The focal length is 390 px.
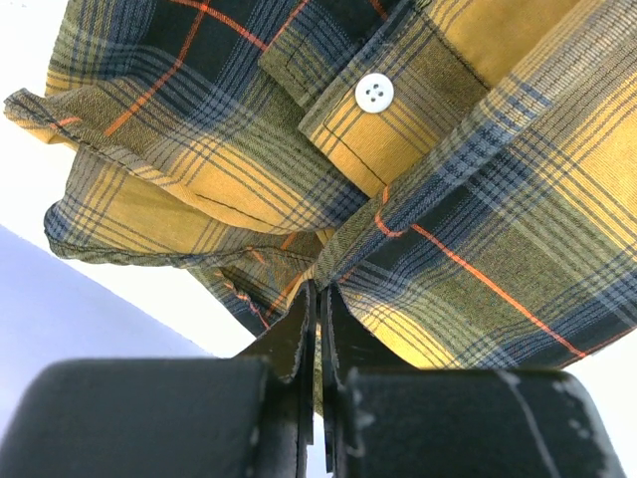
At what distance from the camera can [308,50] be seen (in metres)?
0.133

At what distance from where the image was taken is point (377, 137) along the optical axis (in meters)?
0.138

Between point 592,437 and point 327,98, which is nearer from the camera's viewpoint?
point 592,437

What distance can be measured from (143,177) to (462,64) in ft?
0.395

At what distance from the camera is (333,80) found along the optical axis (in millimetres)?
132

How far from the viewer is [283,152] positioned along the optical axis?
0.490 ft

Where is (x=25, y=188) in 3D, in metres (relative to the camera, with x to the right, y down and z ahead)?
(-0.138, -0.024, 0.178)

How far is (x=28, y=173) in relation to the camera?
17.4 centimetres

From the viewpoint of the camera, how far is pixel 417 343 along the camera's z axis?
182 mm

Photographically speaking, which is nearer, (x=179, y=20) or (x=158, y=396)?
(x=158, y=396)

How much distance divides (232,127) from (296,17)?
46 mm

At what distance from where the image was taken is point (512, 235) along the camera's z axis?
14.7 centimetres

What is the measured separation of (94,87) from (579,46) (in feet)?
0.522

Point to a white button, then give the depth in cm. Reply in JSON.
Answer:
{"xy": [374, 93], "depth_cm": 13.1}

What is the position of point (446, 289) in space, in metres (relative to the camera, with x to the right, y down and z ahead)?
(0.052, 0.021, 0.166)

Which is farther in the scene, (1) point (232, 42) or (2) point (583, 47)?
(1) point (232, 42)

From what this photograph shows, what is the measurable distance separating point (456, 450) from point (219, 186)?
0.437 feet

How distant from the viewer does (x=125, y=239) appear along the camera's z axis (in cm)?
16.2
